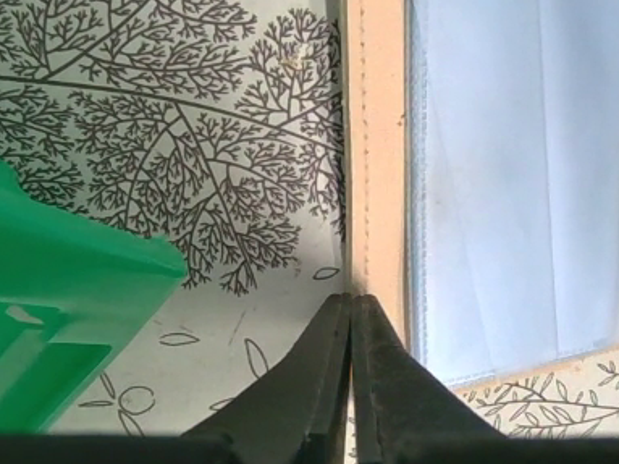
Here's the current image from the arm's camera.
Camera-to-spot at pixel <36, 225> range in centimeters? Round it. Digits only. 7
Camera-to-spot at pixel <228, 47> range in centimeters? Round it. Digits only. 13
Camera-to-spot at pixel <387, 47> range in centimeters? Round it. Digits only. 14
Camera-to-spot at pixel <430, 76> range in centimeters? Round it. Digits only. 14
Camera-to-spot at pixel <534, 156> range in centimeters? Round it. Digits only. 15
